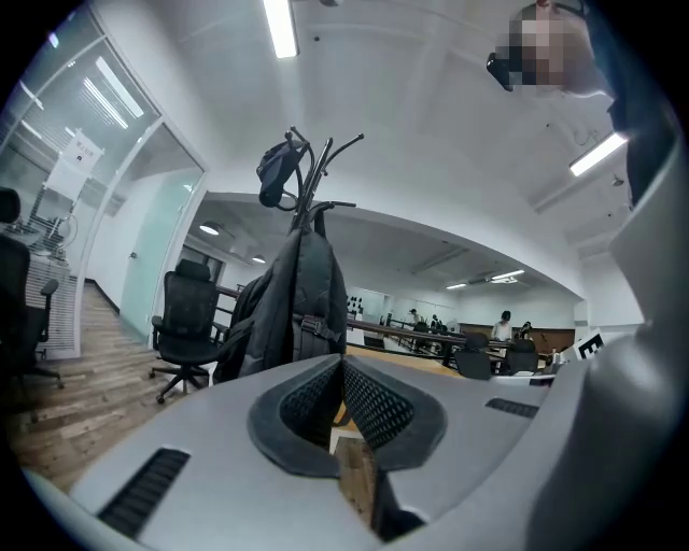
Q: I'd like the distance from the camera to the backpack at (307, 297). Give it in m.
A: 0.325
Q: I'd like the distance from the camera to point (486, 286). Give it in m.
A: 4.782
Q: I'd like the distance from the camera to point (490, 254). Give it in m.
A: 1.788
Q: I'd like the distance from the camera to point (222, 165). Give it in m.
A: 1.757
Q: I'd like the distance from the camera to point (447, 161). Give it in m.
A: 1.833
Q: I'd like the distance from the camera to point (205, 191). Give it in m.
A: 1.648
